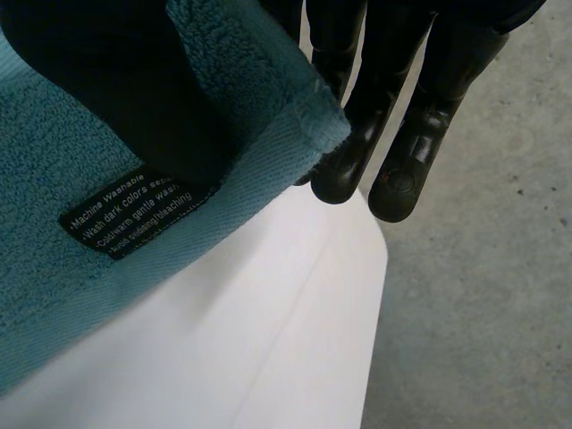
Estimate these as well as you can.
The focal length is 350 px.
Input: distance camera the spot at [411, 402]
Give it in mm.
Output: 792 millimetres.
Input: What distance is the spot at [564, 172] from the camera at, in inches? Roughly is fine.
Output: 20 inches.
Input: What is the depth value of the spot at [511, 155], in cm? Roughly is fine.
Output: 52 centimetres.
